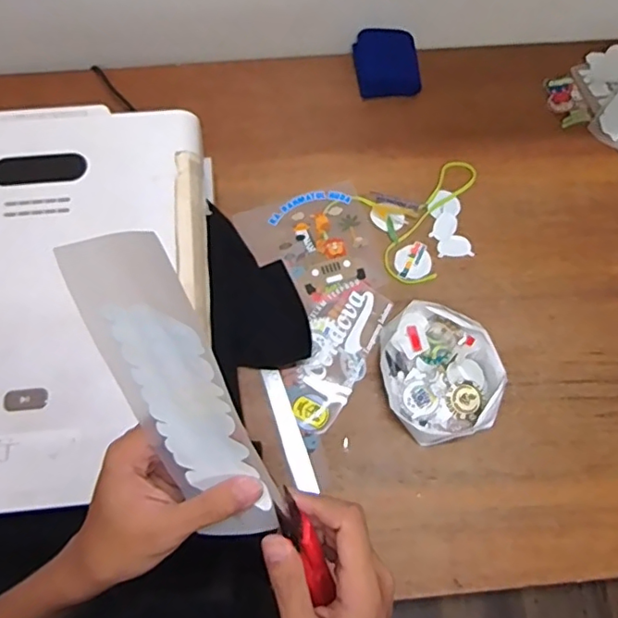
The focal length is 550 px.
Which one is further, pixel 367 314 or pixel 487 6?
pixel 487 6

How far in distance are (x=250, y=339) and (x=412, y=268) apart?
0.918ft

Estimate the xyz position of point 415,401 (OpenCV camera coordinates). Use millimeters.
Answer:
(155, 133, 799)

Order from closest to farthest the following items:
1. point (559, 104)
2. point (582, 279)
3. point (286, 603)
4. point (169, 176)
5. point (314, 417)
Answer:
point (286, 603) < point (169, 176) < point (314, 417) < point (582, 279) < point (559, 104)

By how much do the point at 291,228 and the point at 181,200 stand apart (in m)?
0.230

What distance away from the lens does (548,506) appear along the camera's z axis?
2.520ft

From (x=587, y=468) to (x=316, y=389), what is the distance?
0.399m

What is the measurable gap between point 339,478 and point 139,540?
49.5 cm

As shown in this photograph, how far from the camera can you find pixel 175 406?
0.995ft

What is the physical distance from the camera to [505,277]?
88.5cm

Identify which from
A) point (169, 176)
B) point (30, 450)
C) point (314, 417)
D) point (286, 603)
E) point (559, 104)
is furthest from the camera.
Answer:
point (559, 104)

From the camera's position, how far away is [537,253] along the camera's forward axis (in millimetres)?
900

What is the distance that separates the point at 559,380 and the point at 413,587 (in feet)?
1.200

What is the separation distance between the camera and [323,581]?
0.350 m

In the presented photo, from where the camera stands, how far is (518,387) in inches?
32.36

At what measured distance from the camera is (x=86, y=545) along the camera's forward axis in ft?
1.075

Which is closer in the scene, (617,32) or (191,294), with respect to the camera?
(191,294)

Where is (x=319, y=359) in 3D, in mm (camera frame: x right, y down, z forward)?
(16, 76, 827)

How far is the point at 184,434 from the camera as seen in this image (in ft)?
1.033

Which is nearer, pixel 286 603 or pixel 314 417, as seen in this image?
pixel 286 603

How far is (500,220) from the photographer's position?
0.916 metres

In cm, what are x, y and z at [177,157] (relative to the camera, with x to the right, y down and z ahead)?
(-17.4, -20.0, 72.9)

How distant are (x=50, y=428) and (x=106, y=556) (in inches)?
13.66
